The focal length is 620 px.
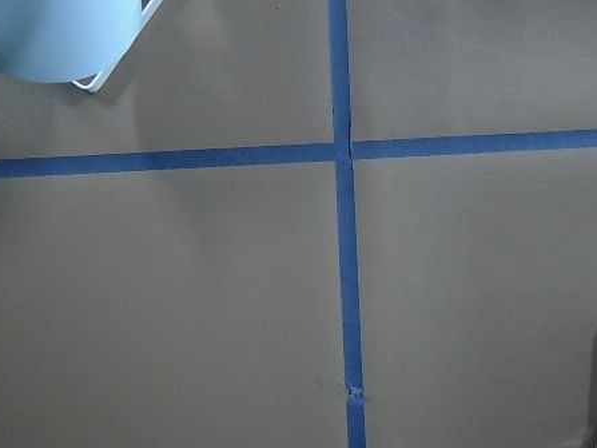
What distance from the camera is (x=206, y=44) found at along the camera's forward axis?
32.6 cm

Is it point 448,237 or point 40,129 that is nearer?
point 40,129

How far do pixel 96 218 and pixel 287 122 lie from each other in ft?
0.376

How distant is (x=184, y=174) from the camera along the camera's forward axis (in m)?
0.330

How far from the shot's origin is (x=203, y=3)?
1.065ft

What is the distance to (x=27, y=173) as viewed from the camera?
1.056 ft

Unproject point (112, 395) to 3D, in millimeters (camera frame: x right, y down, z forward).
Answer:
(-101, 93, 334)

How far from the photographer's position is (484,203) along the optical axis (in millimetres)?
346

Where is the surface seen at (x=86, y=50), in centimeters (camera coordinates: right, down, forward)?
(-7.8, -6.4, 22.4)

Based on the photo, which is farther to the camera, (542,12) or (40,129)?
(542,12)

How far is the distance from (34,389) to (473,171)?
10.49 inches

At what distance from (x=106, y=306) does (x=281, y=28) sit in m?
0.176

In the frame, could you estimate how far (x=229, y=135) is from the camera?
1.085ft

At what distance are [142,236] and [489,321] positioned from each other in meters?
0.196

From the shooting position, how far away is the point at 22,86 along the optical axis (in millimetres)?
319

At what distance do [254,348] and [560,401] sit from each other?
0.174 m

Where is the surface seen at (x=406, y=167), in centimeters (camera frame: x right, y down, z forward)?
(5.8, -3.0, 34.1)

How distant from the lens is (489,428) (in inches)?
13.99

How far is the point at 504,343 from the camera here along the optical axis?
35.3 cm

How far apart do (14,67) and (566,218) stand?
288mm
